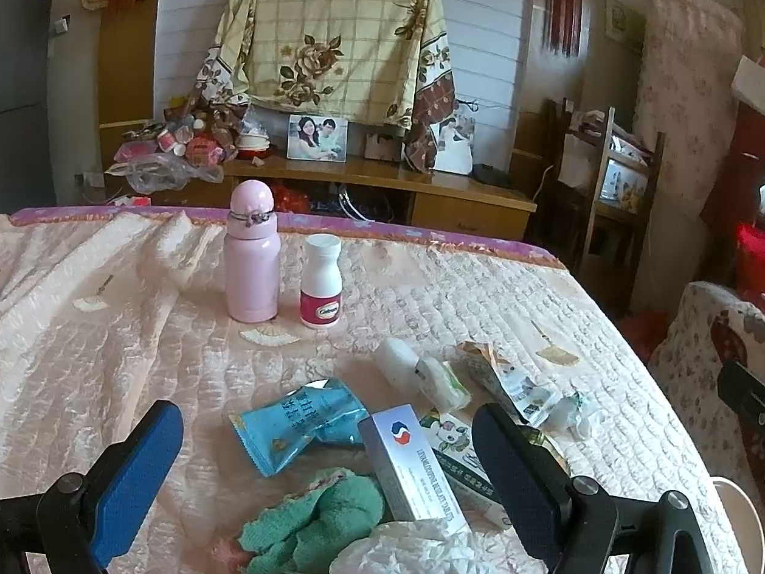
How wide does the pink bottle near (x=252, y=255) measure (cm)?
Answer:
6.3 centimetres
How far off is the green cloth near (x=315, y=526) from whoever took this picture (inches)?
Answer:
8.4 inches
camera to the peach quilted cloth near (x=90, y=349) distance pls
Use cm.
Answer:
37.2 centimetres
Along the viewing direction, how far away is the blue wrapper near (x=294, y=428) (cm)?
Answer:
29.9 centimetres
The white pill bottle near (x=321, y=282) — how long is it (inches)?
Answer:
4.3 inches
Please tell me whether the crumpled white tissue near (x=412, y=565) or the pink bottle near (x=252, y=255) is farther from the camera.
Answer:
The pink bottle
